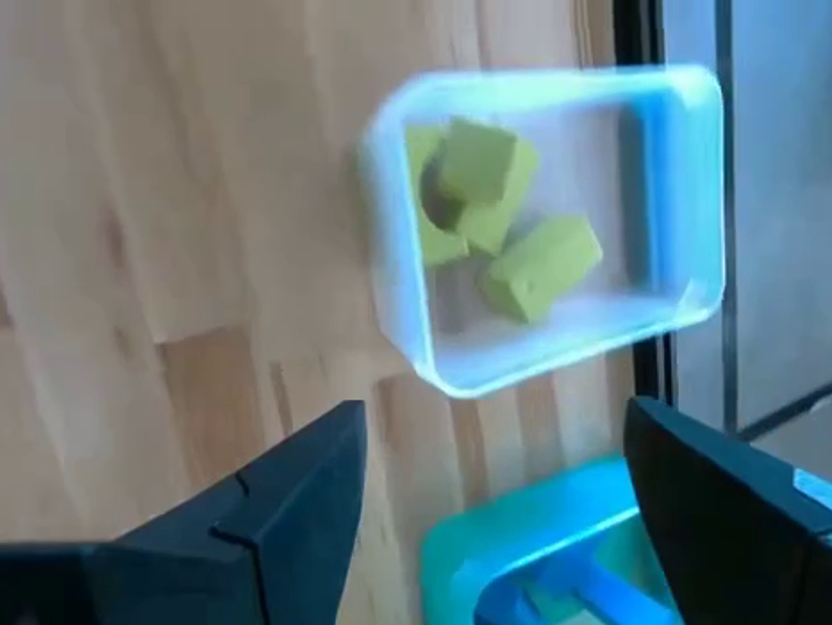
[request] Advance the TCP 100 mm along its approach direction: would it remain short of the yellow-green cube seen at (549, 259)?
[reply] yes
[request] Sideways adjustment for the yellow-green cube seen at (549, 259)? Tell me briefly.
[reply] My estimate is 44 mm to the right.
